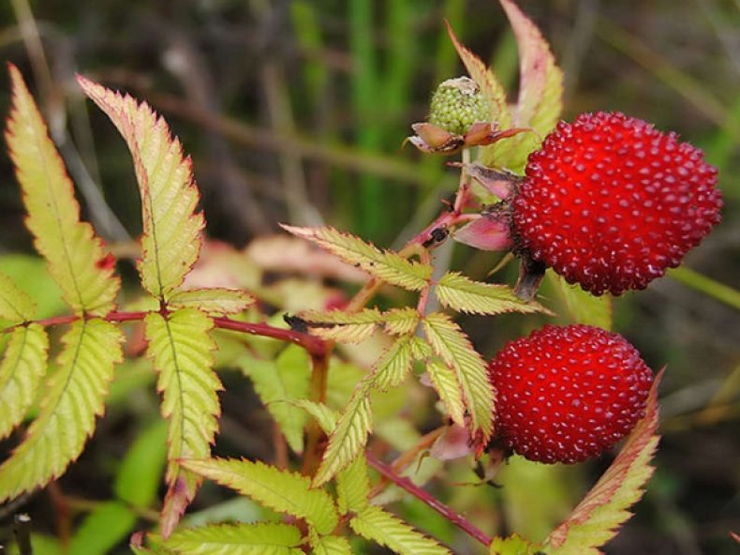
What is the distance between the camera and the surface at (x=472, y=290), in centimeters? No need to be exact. 16 centimeters
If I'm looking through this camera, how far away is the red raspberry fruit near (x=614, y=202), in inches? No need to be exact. 6 inches
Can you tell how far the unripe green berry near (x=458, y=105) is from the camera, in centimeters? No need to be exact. 16 centimeters
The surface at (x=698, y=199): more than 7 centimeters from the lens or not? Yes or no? yes
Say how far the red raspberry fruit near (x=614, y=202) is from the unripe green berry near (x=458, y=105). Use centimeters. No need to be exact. 2 centimeters
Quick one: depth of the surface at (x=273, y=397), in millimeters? 185 millimeters
